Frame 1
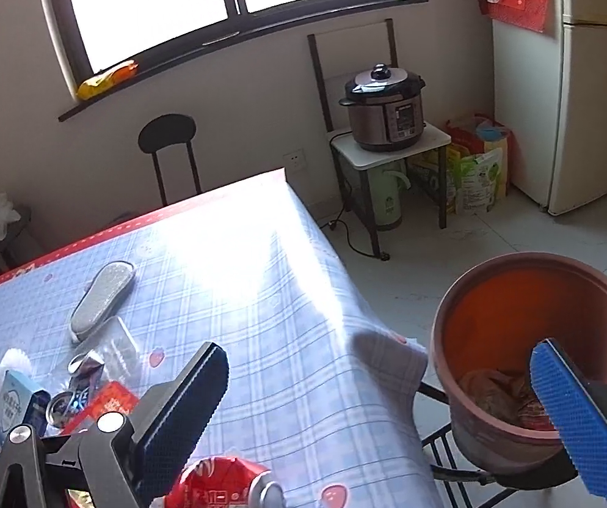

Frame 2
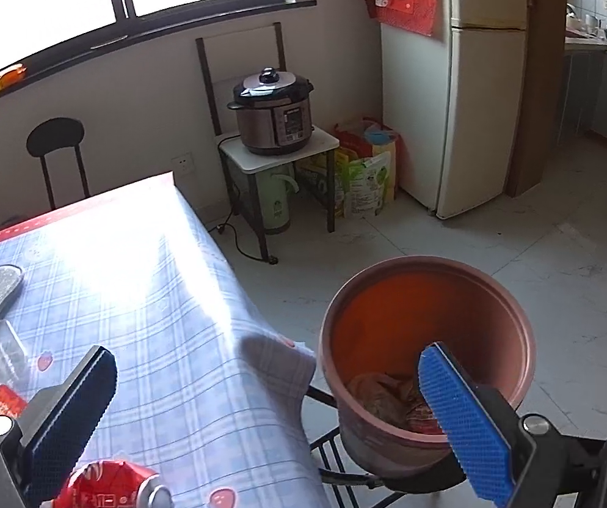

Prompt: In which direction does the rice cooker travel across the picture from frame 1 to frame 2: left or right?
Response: left

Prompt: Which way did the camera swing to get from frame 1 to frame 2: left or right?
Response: right

